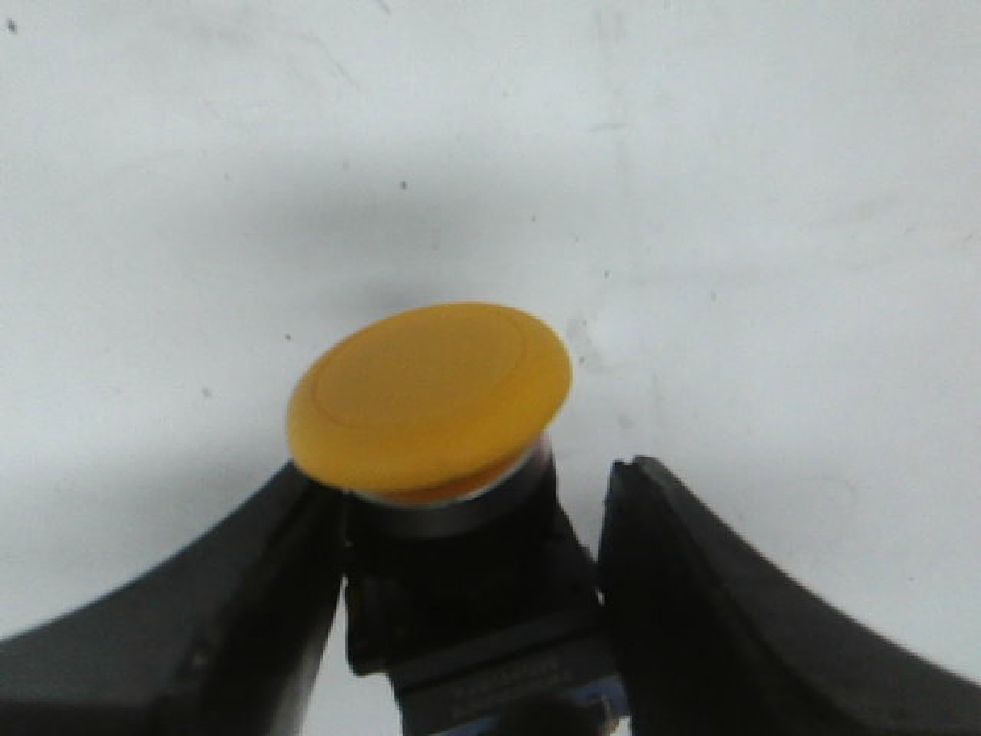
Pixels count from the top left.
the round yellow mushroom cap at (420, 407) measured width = 0.040 meters
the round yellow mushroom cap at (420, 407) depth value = 0.100 meters
